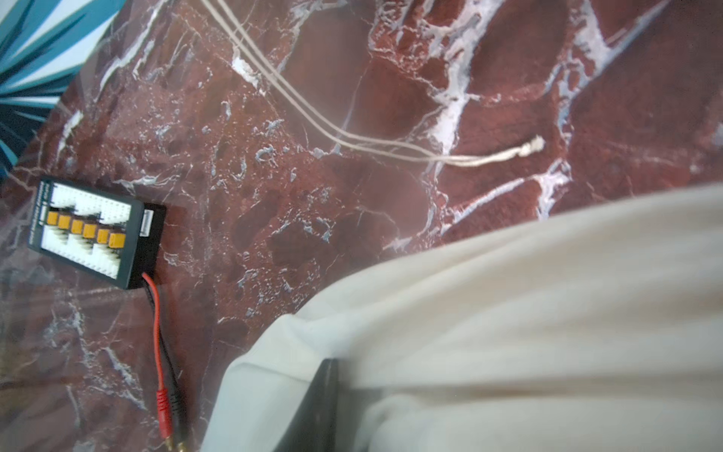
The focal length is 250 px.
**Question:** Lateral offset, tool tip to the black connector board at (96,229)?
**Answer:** Left 22.5 centimetres.

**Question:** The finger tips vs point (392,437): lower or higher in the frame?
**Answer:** Higher.

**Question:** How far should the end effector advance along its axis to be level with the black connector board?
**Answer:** About 12.8 centimetres.

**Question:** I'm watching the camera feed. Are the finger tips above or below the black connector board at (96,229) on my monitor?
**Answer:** Below.

